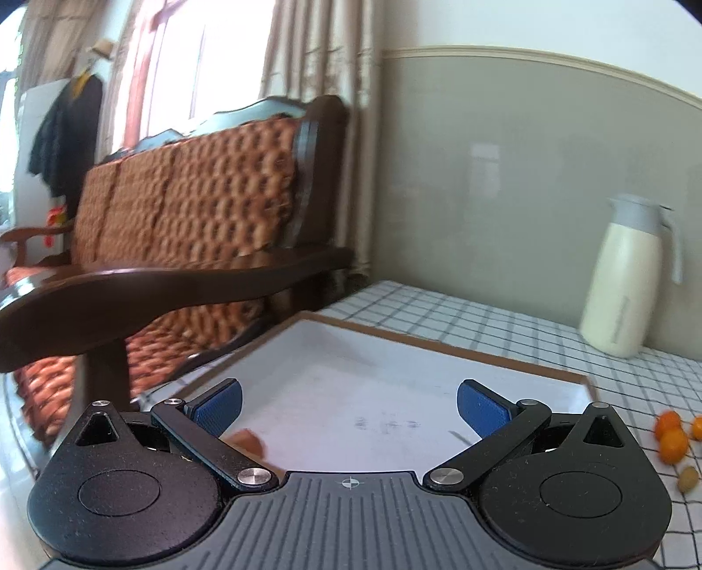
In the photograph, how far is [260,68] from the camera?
68.2 cm

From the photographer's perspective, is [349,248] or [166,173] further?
[166,173]

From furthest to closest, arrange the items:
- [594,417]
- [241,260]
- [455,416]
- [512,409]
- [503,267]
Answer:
[503,267], [241,260], [455,416], [512,409], [594,417]

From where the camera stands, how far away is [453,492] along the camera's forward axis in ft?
0.18

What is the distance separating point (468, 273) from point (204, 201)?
622 mm

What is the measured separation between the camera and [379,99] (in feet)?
2.05

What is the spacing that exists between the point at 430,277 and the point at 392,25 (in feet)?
2.12

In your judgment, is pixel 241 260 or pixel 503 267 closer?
pixel 241 260

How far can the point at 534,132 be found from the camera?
0.51 meters

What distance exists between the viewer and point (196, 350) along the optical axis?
2.127ft

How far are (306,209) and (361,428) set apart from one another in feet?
1.49

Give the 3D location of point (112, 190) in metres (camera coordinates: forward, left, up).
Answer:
(1.022, 0.978, 0.460)

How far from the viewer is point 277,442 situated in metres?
0.24

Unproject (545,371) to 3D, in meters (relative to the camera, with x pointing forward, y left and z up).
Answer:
(0.286, -0.197, -0.069)

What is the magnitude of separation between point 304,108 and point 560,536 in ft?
2.50

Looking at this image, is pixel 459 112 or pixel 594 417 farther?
pixel 459 112

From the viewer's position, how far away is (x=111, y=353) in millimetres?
291

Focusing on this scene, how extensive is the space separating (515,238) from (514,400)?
405 millimetres

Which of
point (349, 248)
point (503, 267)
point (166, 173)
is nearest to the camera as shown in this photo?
point (503, 267)

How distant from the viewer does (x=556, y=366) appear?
388 millimetres

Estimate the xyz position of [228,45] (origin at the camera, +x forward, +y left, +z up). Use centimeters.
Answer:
(92.4, 48.2, 101.4)

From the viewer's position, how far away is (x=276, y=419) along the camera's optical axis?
0.860 feet

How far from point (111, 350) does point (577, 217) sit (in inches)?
30.45
